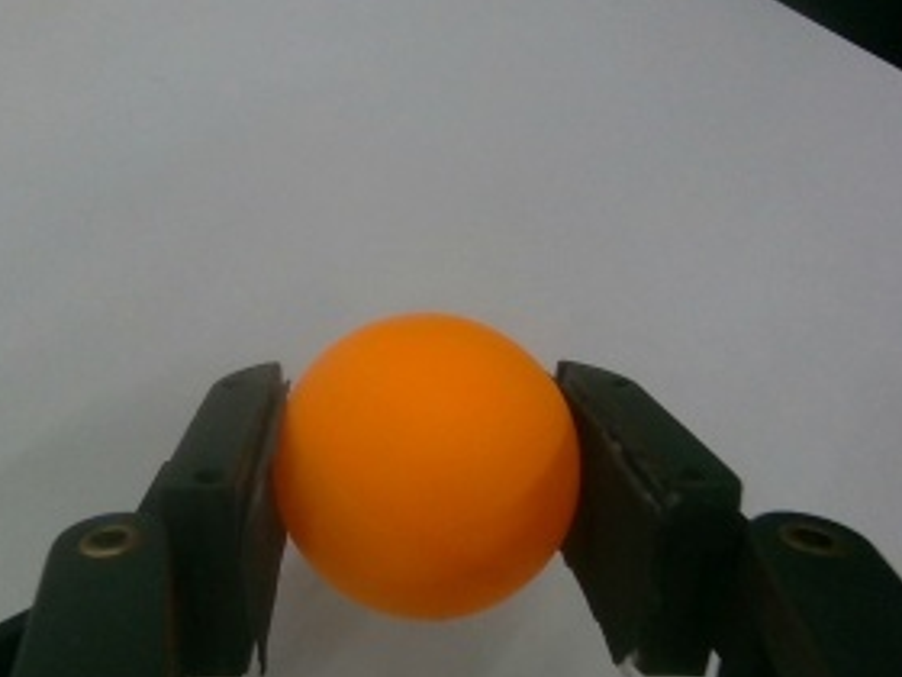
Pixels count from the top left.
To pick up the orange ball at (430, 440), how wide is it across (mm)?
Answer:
Approximately 34 millimetres.
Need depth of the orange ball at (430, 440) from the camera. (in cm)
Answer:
Estimated at 6.7 centimetres.
